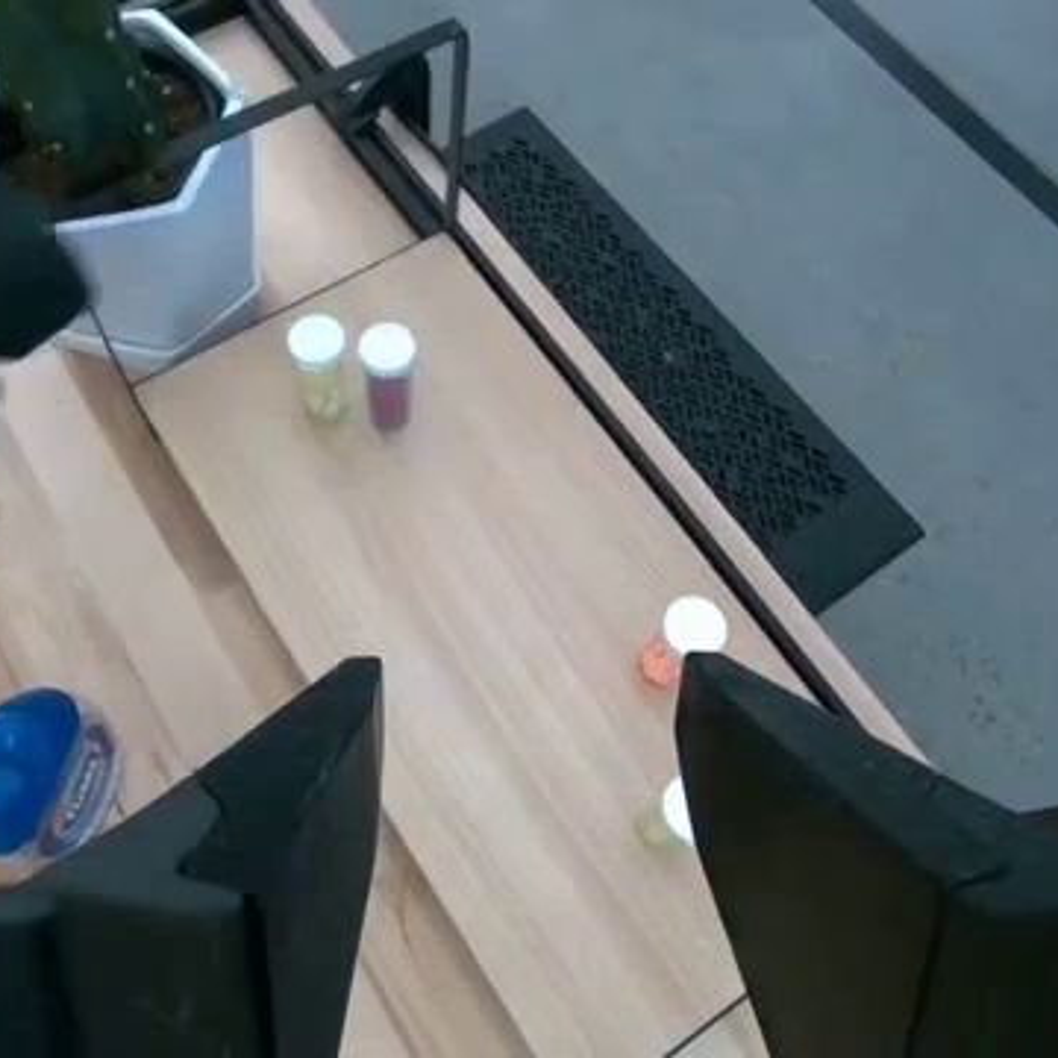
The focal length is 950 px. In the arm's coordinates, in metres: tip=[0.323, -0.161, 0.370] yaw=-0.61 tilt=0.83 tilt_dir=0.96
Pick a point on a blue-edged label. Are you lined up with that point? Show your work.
Blue-edged label: at (89, 789)
Where the gripper would land if lowered vertically: (459, 928)
Gap right in the picture: about -0.168 m
Gap up in the picture: about 0.057 m
Picture right, in the arm's axes = (cos(yaw), sin(yaw)) = (cos(-0.61), sin(-0.61)) = (0.820, -0.573)
Picture up, in the arm's axes = (-sin(yaw), cos(yaw)) = (0.573, 0.820)
Move = gap right * picture right + gap up * picture up = -0.168 * (0.820, -0.573) + 0.057 * (0.573, 0.820) = (-0.105, 0.143) m
Target = tip + move = (0.323, -0.161) + (-0.105, 0.143) = (0.218, -0.018) m
Distance to move = sqrt((-0.105)^2 + 0.143^2) = 0.177 m
Lined up (within 0.02 m)? 0.177 >= 0.02, so no
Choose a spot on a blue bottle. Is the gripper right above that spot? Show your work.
Blue bottle: at (36, 762)
Where the gripper would land if lowered vertically: (459, 928)
Gap right in the picture: about -0.174 m
Gap up in the picture: about 0.057 m
Picture right, in the arm's axes = (cos(yaw), sin(yaw)) = (cos(-0.61), sin(-0.61)) = (0.820, -0.573)
Picture up, in the arm's axes = (-sin(yaw), cos(yaw)) = (0.573, 0.820)
Move = gap right * picture right + gap up * picture up = -0.174 * (0.820, -0.573) + 0.057 * (0.573, 0.820) = (-0.110, 0.146) m
Target = tip + move = (0.323, -0.161) + (-0.110, 0.146) = (0.213, -0.015) m
Distance to move = sqrt((-0.110)^2 + 0.146^2) = 0.183 m
Lined up (within 0.02 m)? 0.183 >= 0.02, so no
